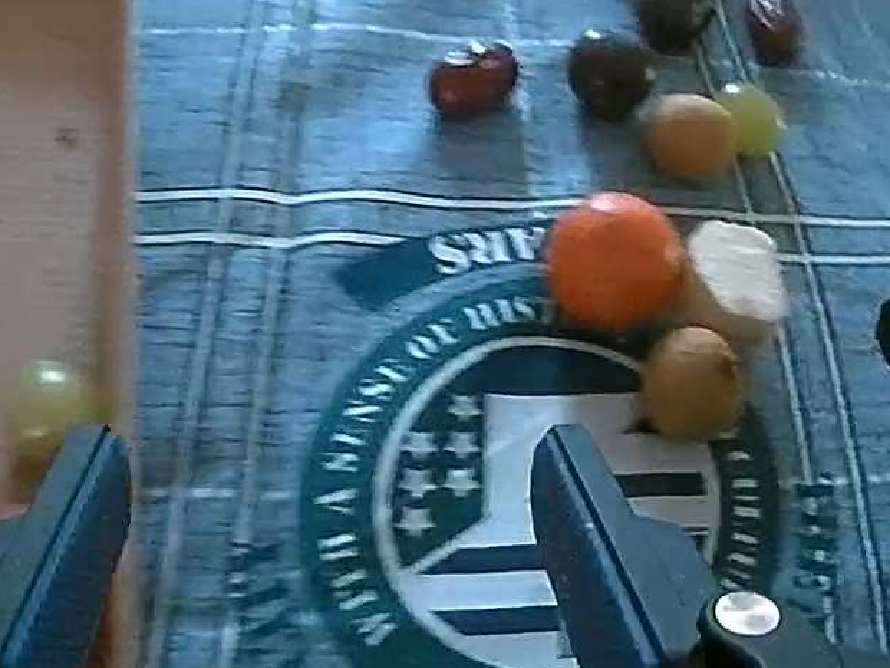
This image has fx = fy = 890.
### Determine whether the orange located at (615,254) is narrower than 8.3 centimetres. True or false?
true

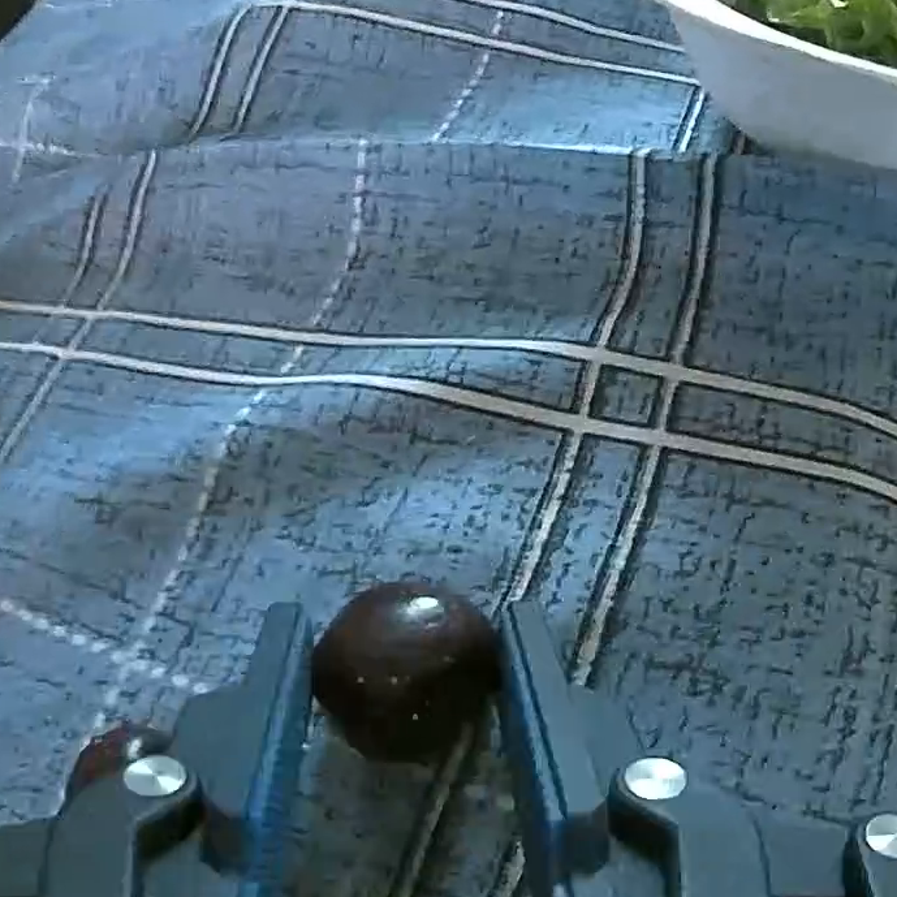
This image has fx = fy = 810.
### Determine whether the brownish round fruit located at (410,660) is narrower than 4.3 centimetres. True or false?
true

